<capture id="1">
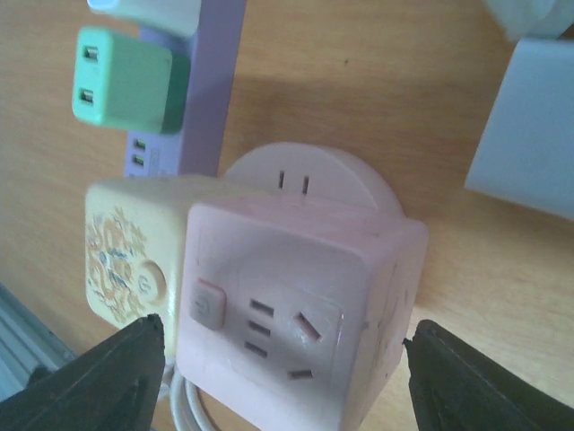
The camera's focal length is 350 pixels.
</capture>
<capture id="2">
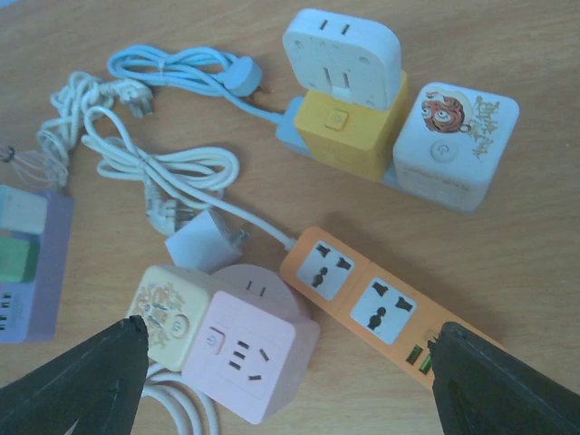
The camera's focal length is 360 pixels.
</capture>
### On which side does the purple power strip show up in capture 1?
left

